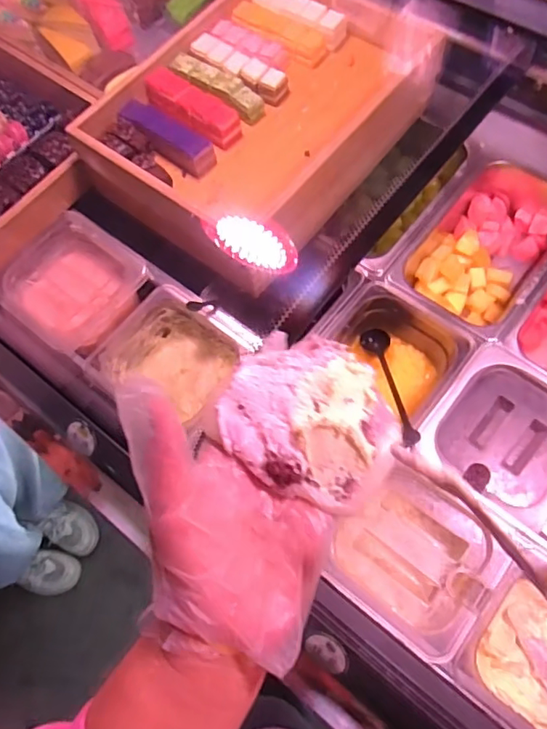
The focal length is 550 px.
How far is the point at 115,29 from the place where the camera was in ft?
2.857

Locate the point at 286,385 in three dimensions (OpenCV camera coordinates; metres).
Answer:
(0.008, 0.013, 0.324)

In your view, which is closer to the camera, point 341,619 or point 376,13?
point 341,619

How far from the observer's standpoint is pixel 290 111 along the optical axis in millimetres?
736

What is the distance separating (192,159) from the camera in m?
0.679

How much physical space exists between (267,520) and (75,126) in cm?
60.8

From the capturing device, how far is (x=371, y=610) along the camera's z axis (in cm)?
55.3

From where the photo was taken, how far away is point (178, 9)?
0.877m

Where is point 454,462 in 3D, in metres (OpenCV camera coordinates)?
(0.201, 0.109, 0.612)

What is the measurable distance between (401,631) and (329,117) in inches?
24.48

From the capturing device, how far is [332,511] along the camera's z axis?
12.47 inches

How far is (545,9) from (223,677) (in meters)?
0.779

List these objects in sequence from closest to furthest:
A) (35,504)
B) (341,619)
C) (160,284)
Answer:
(341,619), (160,284), (35,504)

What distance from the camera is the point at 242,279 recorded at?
68.7 cm

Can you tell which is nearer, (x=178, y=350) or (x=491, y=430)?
(x=491, y=430)

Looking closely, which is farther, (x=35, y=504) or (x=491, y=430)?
(x=35, y=504)

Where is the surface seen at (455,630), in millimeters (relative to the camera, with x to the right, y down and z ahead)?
(179, 263, 545)

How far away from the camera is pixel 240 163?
28.17 inches

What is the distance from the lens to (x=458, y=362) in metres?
0.656

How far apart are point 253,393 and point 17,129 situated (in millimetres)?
703

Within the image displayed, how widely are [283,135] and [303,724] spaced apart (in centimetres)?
82.2

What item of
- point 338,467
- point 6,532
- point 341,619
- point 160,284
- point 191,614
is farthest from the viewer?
point 6,532

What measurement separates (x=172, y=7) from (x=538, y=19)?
0.550m
